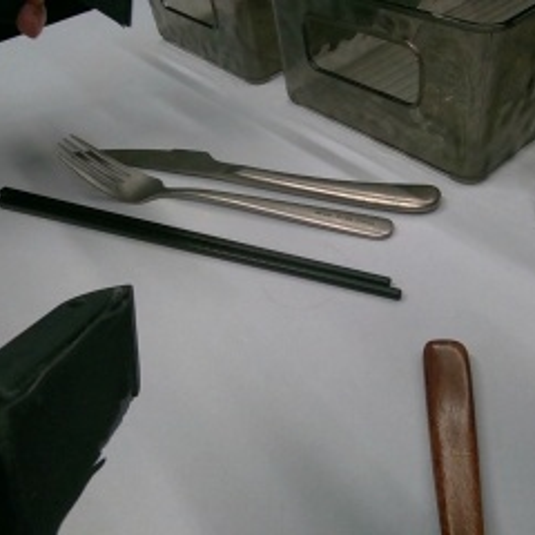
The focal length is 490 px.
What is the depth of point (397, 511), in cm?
14.3
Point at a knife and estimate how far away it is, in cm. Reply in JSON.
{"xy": [397, 197], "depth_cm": 23.2}
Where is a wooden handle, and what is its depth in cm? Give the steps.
Location: (455, 462)
Edge pixels: (430, 440), (474, 436)
Size in pixels = √((474 − 430)² + (440 − 436)²) = 44 px
True size ≈ 1.4 cm
Distance from the camera = focal length × true size / size in pixels = 490 × 1.4 / 44 = 15.6 cm
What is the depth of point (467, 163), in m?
0.230
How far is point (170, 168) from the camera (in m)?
0.281
